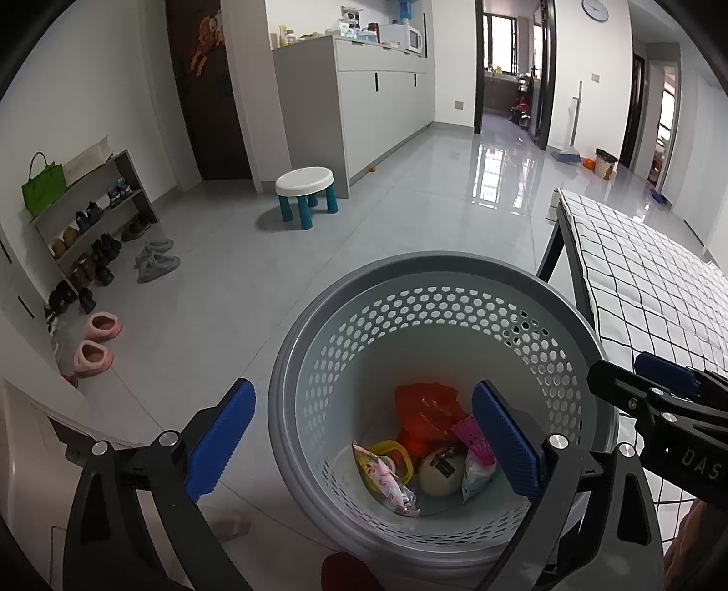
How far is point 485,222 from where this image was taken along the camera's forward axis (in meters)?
1.185

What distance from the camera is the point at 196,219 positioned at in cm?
141.1

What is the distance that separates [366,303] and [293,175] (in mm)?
1098

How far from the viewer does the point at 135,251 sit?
1269 millimetres

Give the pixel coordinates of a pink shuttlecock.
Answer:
(473,438)

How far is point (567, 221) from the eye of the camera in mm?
351

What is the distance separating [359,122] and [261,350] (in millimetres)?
1186

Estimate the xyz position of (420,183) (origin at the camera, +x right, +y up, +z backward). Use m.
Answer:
(0.323, 0.693, -1.473)

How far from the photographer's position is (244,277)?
39.05 inches

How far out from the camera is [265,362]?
737 millimetres

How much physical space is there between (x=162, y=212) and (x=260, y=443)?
1.957 meters

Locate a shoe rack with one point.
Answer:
(91,218)

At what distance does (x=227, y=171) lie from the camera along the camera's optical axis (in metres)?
1.787

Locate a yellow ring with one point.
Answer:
[391,454]

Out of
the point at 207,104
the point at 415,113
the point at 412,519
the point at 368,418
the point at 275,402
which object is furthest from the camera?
the point at 415,113

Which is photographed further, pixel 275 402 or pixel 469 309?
pixel 469 309

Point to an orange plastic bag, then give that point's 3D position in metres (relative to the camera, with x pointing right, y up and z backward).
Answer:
(425, 409), at (0.080, -0.137, -0.340)

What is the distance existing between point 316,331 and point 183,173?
2.416 m

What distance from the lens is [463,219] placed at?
1.200 metres

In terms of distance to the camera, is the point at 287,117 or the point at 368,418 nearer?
the point at 368,418

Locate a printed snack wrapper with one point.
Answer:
(387,482)

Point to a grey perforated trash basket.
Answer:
(409, 268)

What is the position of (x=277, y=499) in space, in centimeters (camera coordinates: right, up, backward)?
(-19.1, -42.9, -48.1)
